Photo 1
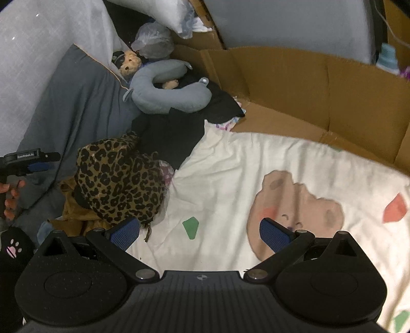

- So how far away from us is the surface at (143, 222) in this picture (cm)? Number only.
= 45.5
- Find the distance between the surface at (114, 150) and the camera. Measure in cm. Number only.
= 40.7
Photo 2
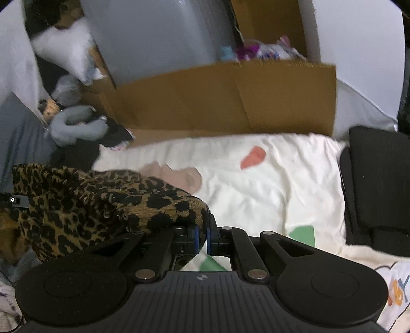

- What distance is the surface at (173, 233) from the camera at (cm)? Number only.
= 8.9
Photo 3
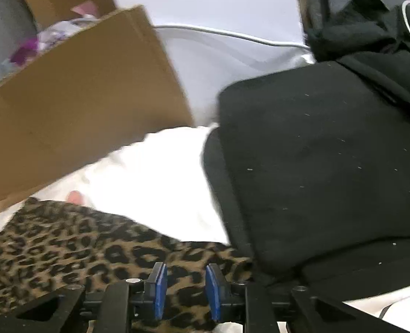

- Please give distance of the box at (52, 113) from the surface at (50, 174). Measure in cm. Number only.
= 14.4
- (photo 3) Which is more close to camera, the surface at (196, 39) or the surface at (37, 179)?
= surface at (196, 39)
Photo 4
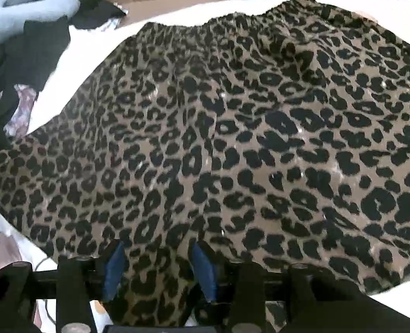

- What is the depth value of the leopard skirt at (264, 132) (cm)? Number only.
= 26.5
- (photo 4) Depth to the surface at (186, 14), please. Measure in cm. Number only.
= 46.4
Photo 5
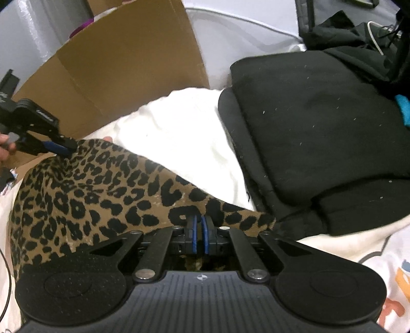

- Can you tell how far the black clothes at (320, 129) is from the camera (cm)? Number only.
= 16.4
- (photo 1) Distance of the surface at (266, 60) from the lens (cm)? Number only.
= 42.3
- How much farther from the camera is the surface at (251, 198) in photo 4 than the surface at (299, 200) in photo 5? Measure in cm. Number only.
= 10.1
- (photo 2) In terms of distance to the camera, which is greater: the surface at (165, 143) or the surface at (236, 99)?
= surface at (165, 143)
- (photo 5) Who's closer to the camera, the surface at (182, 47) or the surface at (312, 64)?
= surface at (312, 64)
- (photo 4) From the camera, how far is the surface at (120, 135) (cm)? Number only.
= 34.6
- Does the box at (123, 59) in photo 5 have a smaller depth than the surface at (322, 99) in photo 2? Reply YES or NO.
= YES.
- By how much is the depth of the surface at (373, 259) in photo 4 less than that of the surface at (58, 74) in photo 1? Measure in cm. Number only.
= 27.3
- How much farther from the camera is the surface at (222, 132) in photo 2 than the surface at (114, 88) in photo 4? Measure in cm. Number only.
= 18.9
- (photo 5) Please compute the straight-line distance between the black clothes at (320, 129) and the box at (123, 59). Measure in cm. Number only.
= 31.4
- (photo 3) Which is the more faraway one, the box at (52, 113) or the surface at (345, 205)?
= box at (52, 113)
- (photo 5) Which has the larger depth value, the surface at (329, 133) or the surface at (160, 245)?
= surface at (329, 133)
